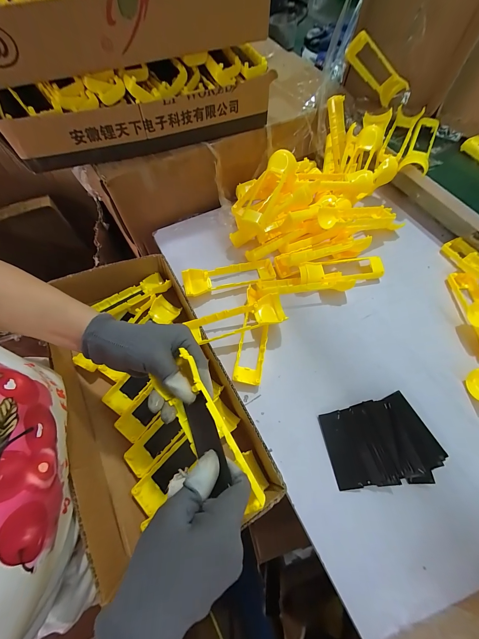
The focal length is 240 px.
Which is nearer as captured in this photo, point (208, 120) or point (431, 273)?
point (208, 120)

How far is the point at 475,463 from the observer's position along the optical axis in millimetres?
328

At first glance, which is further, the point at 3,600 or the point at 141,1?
the point at 141,1

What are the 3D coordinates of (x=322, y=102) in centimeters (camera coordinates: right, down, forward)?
(17.4, -45.8, 50.5)

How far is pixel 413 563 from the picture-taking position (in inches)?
11.17

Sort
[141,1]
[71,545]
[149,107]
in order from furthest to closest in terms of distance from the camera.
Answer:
[149,107] > [141,1] > [71,545]

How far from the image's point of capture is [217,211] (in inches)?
20.30

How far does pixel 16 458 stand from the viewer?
0.19 m

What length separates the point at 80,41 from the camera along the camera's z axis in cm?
33.5

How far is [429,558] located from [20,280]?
579 millimetres

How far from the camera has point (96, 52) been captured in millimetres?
339

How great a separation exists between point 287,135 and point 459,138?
0.38 m

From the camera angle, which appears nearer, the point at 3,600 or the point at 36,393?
the point at 3,600

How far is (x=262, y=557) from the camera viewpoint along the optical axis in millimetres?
493

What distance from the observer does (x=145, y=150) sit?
40.8cm

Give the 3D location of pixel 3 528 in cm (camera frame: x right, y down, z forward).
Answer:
(-16.4, 14.5, 16.7)

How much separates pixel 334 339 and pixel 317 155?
1.427 feet

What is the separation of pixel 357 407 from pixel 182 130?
524mm

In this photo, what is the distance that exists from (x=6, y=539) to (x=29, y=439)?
6.4cm

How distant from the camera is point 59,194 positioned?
2.853 ft

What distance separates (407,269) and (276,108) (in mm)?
436

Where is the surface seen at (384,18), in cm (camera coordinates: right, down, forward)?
(31.9, -66.1, 52.7)

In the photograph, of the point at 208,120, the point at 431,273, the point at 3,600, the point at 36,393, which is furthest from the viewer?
the point at 431,273
